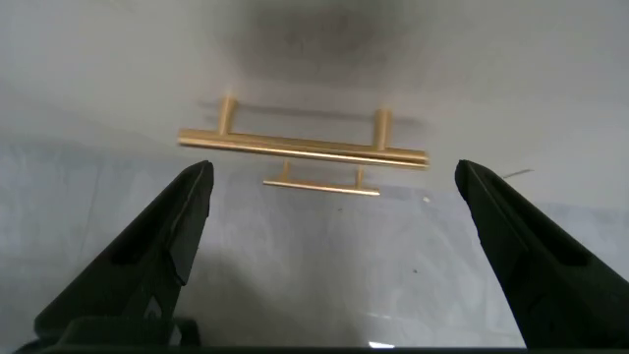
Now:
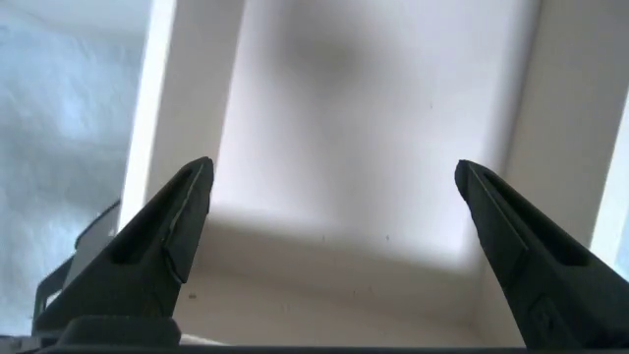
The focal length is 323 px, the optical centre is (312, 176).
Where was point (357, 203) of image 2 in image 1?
out of view
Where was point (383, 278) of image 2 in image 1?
out of view
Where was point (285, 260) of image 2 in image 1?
out of view
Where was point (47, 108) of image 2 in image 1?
out of view
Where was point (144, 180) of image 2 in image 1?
out of view
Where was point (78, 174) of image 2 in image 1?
out of view
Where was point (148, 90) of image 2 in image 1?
out of view
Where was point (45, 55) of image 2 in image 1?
out of view
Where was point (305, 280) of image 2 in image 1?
out of view
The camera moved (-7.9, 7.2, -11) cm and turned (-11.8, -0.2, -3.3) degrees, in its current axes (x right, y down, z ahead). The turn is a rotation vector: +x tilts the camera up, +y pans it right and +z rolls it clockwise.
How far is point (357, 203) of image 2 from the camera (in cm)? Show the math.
Match in image 1: out of view, so can't triangulate
Estimated depth ~ 36.1 cm
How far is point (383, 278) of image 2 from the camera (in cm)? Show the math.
Match in image 1: out of view, so can't triangulate
Estimated depth ~ 36.6 cm
